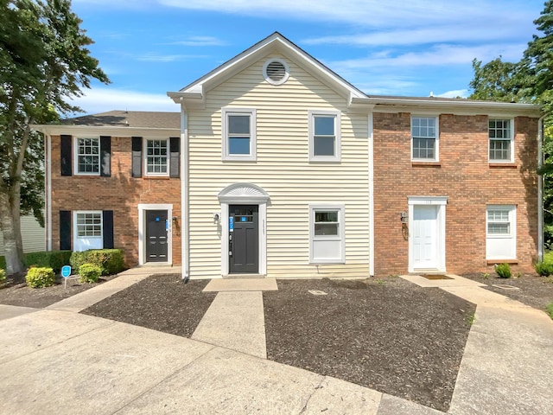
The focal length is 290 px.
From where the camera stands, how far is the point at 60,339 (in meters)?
4.68

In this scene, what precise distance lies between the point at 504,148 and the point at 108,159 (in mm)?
14509

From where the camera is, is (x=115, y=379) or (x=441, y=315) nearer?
(x=115, y=379)

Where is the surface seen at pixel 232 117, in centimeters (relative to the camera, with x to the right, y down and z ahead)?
(-139, -287, 914)

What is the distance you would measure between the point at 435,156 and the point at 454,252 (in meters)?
3.31

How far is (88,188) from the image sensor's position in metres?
11.2

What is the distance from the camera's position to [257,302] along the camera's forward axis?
6.63 meters

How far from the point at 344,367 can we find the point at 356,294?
12.2 feet

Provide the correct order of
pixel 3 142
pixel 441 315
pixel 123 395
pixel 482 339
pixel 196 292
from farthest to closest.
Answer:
pixel 3 142 → pixel 196 292 → pixel 441 315 → pixel 482 339 → pixel 123 395

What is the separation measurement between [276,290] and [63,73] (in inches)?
532

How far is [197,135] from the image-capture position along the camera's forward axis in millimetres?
8961

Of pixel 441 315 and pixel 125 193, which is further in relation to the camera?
pixel 125 193

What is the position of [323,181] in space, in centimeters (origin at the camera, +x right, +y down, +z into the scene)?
(153, -83, 936)

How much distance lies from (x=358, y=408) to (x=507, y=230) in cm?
1011

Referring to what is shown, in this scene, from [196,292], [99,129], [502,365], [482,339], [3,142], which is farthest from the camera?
[99,129]

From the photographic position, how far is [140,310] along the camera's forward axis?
607 cm

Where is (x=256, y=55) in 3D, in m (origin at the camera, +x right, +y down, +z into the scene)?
(-0.64, -4.79, 9.07)

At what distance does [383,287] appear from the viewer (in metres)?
8.06

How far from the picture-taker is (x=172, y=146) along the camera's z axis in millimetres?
11461

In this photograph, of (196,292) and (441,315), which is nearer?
(441,315)

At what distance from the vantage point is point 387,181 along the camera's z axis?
9477 millimetres

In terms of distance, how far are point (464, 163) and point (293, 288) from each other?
23.5 feet

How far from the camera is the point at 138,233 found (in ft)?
37.1
